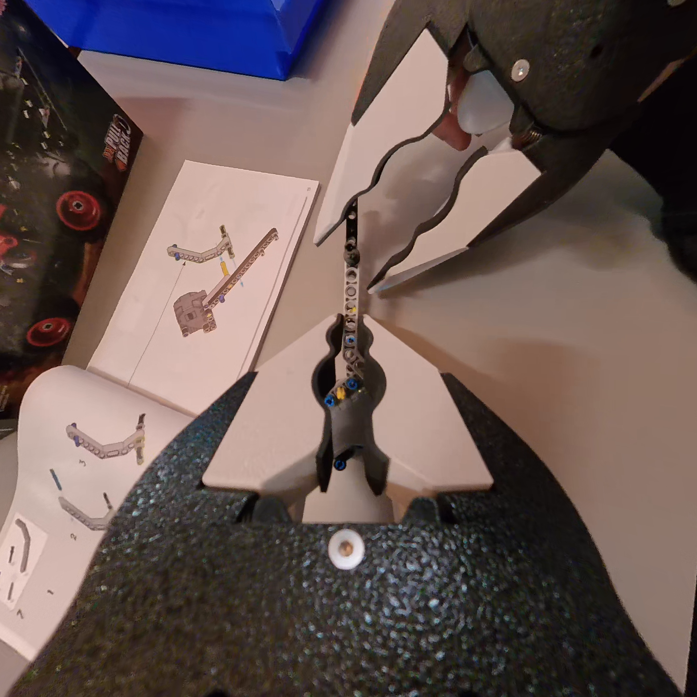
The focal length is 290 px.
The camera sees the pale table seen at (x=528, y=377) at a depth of 182mm.
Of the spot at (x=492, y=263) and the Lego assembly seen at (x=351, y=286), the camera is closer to the Lego assembly seen at (x=351, y=286).
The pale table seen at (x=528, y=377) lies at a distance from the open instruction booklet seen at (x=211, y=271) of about 237mm.
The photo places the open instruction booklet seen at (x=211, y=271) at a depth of 229mm.
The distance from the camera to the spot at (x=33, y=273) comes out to 207mm.
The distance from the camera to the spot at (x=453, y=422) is 79mm.
